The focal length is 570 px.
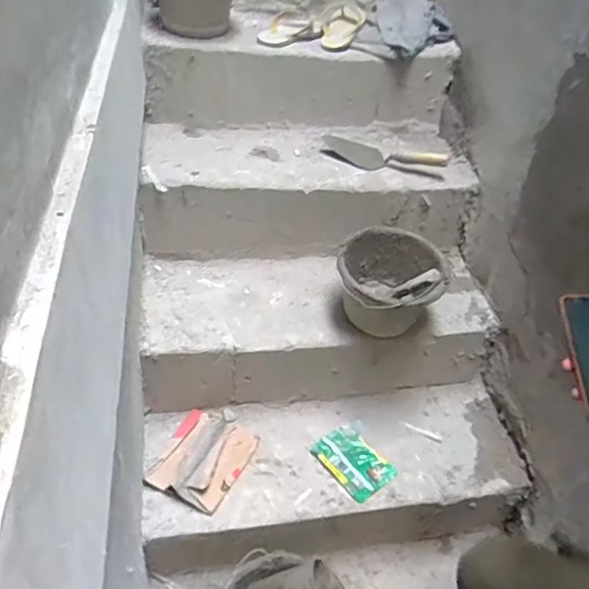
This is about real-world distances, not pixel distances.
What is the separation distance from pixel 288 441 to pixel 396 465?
9.56 inches

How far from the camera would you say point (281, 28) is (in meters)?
1.473

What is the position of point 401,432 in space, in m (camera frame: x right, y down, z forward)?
(0.244, 0.316, 1.302)

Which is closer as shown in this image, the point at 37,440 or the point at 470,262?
the point at 37,440

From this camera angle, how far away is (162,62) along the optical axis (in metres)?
1.510

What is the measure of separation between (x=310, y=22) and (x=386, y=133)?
1.147 feet

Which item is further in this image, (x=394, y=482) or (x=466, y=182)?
(x=466, y=182)

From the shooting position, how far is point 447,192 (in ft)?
4.621

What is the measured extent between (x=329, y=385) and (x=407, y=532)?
0.384 m

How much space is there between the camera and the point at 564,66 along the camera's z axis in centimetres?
103.1

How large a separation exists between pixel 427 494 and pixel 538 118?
2.594ft

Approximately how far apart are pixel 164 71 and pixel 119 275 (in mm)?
986

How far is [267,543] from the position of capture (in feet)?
4.301

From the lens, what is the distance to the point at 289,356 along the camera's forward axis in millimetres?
1270

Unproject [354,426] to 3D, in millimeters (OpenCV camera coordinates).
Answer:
(136, 298, 1290)

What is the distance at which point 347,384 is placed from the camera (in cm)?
135.5

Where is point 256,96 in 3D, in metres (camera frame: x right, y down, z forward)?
(-0.097, -0.509, 1.466)

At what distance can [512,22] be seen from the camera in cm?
117.0

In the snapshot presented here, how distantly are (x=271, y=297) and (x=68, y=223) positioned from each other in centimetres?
85.0

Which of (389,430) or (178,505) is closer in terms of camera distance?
(178,505)

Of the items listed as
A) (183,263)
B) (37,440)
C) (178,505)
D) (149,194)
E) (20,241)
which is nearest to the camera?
(37,440)

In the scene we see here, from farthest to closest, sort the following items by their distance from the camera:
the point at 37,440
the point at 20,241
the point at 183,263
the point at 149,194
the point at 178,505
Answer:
the point at 183,263
the point at 149,194
the point at 178,505
the point at 20,241
the point at 37,440

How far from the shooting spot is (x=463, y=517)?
1.237 metres
